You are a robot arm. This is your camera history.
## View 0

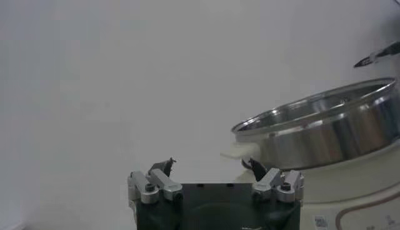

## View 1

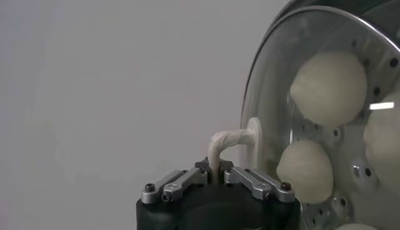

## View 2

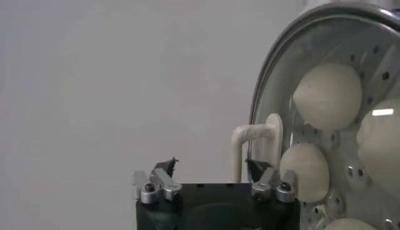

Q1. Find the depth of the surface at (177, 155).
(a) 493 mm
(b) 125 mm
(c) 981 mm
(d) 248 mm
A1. (a)

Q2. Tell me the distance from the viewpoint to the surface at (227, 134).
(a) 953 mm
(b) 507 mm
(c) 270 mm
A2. (b)

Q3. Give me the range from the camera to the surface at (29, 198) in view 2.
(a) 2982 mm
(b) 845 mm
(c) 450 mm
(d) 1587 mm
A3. (c)

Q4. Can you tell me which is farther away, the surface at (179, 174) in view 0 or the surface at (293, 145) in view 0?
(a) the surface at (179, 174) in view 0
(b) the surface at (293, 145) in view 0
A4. (a)

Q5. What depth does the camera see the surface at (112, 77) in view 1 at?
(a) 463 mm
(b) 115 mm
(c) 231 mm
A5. (a)

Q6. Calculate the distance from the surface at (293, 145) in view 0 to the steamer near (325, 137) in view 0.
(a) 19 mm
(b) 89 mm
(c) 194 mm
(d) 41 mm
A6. (d)

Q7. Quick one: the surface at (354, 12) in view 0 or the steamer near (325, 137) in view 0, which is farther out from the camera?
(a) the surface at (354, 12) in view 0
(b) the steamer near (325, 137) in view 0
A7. (a)

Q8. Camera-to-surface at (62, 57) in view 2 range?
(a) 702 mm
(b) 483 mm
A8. (b)

